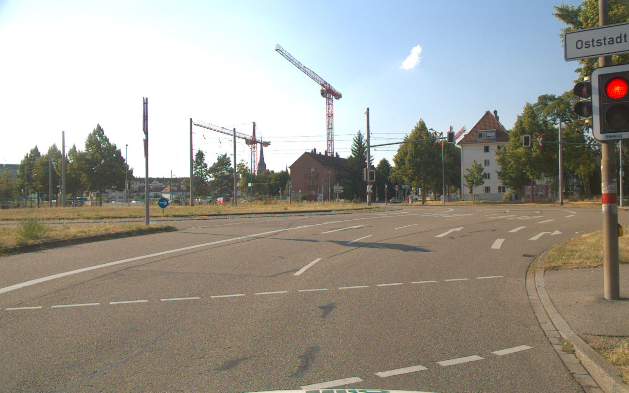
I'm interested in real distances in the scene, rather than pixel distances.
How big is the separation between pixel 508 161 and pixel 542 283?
59.1 m

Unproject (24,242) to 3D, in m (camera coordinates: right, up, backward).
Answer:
(-7.86, -1.26, -14.07)

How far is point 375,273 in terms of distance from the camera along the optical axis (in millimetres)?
10211

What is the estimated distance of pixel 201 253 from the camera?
13830 mm

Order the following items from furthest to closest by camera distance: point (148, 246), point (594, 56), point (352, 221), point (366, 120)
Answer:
point (366, 120) → point (352, 221) → point (148, 246) → point (594, 56)

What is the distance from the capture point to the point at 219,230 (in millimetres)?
21629

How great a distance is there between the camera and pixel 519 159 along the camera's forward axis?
6391 cm

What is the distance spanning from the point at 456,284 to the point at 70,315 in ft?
20.0

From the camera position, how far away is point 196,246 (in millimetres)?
15427

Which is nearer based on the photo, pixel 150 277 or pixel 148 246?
pixel 150 277

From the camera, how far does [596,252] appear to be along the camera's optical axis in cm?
1204

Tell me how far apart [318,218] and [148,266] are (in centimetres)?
1814

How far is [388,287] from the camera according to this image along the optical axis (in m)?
8.81

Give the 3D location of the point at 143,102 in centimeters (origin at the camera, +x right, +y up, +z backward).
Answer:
(-665, 325, -1993)

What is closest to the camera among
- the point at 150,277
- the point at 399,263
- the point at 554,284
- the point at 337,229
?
the point at 554,284

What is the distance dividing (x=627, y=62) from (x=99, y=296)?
1580 centimetres

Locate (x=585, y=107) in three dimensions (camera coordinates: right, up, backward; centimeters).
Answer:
(3194, 985, -6348)

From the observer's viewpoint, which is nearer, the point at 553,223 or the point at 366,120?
the point at 553,223

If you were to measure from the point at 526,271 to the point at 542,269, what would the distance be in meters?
0.34

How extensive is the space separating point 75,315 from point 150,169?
1584 centimetres

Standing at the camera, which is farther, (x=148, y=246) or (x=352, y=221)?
(x=352, y=221)

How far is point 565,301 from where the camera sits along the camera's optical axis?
24.7ft

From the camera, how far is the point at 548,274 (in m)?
9.92
